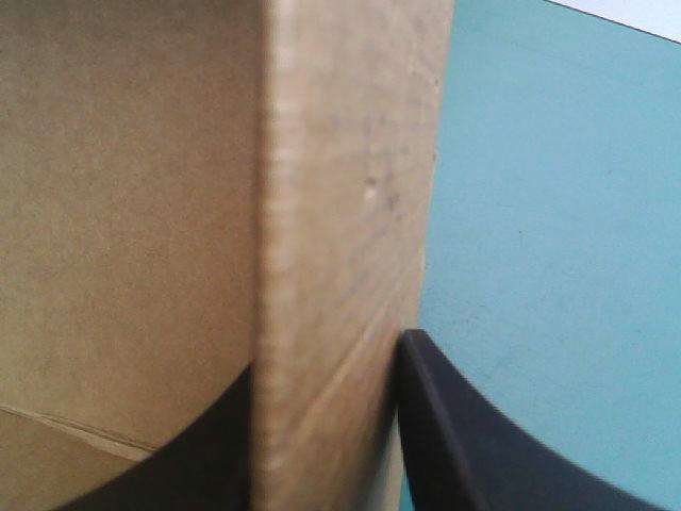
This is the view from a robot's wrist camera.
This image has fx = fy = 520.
<question>So how far away from us is the surface at <478, 127> in this picture (mm)? Roughly is fine. Answer in JSON.</question>
<answer>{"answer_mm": 434}</answer>
<question>So how far away from us is the surface at <476, 159> in this picture (mm)? Roughly is fine. Answer in JSON.</question>
<answer>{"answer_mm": 426}</answer>
<question>So how far away from us is the surface at <597, 277> in this picture (mm)? Roughly is fine. Answer in JSON.</question>
<answer>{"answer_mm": 395}</answer>
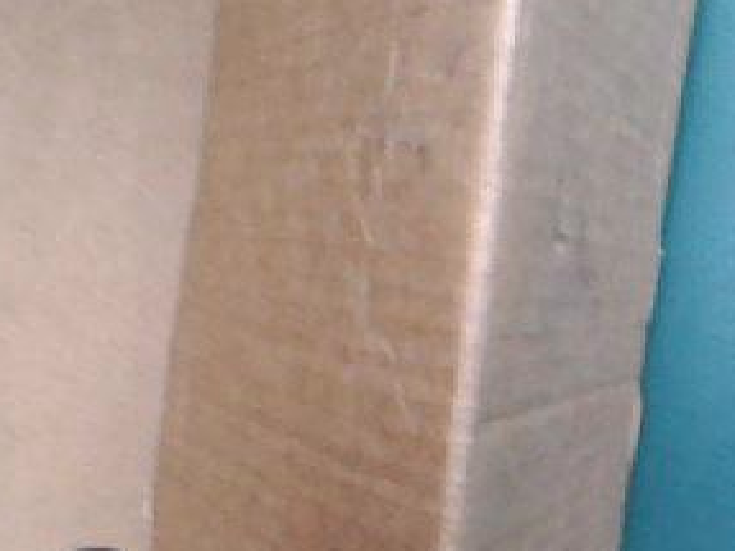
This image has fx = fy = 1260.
<question>So how far away from us is the surface at <134, 62> in this picture (mm)? Roughly is fine. Answer in JSON.</question>
<answer>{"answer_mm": 275}</answer>
<question>So how far away from us is the surface at <677, 526> in this picture (mm)? Roughly is fine. Answer in JSON.</question>
<answer>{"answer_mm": 234}</answer>
<question>So how far away from us is the surface at <116, 278> in this picture (mm)? Roughly is fine. Answer in JSON.</question>
<answer>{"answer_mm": 274}</answer>
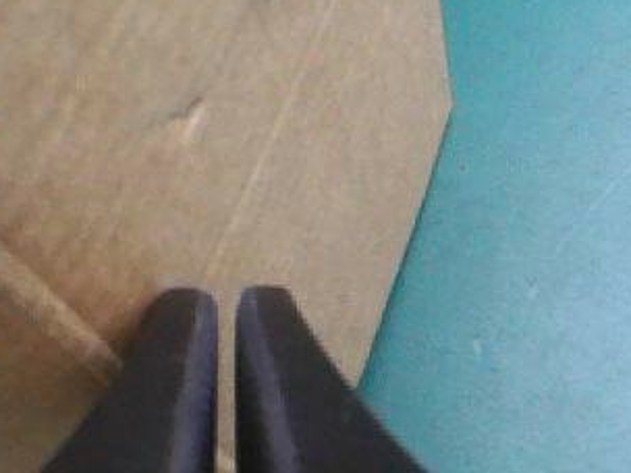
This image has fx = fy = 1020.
<question>So how far away from us is the surface at <559, 449> in this picture (mm)? Roughly is fine. Answer in JSON.</question>
<answer>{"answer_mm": 220}</answer>
<question>So how far away from us is the surface at <100, 343> in this picture (mm)? Roughly is fine. Answer in JSON.</question>
<answer>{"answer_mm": 107}</answer>
<question>So how far away from us is the surface at <625, 19> in this picture (mm)? Roughly is fine. Answer in JSON.</question>
<answer>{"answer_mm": 245}</answer>
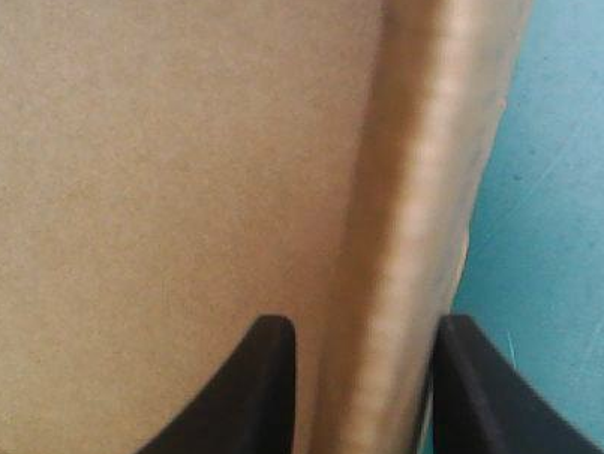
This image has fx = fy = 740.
<question>So how far away from us is the surface at <585, 32> in this picture (mm)? Roughly is fine. Answer in JSON.</question>
<answer>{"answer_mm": 228}</answer>
<question>So how far away from us is the surface at <580, 268> in this picture (mm)? Roughly is fine. Answer in JSON.</question>
<answer>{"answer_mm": 234}</answer>
<question>So how far away from us is the surface at <561, 44> in this picture (mm)? Roughly is fine. Answer in JSON.</question>
<answer>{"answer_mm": 230}</answer>
